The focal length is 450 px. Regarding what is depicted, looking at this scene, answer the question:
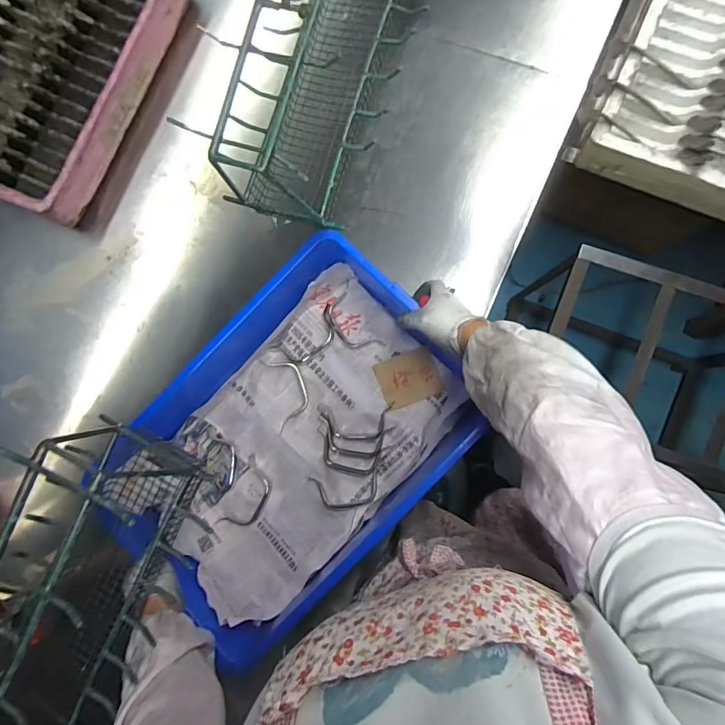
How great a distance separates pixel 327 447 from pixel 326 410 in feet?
0.195

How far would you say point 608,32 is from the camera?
816mm

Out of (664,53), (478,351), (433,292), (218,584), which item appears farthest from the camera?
(664,53)

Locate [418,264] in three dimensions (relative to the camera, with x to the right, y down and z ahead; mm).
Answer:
(101, -176, 802)

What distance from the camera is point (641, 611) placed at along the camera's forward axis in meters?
0.232

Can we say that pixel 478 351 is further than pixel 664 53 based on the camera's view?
No

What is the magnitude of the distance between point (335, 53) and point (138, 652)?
2.500 feet

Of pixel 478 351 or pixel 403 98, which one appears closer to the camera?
pixel 478 351

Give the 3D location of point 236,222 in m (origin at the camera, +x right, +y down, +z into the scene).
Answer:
(-0.237, -0.264, 0.838)

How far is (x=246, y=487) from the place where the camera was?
73.5cm

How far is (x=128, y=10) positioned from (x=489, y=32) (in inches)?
27.91

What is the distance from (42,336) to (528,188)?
0.979 metres

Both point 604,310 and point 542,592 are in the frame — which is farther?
point 604,310

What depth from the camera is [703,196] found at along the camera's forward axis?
71.7cm

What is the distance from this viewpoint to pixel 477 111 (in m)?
0.817

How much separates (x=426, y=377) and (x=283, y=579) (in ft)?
1.268

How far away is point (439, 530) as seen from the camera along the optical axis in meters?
0.708

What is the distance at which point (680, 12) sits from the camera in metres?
0.748

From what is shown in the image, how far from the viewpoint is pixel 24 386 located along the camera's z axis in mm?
906

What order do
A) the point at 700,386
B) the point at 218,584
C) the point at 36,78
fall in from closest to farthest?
1. the point at 218,584
2. the point at 36,78
3. the point at 700,386

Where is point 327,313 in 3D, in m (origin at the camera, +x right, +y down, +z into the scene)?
(-0.058, -0.081, 0.740)

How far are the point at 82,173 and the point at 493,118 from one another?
30.89 inches

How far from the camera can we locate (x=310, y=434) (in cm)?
72.9
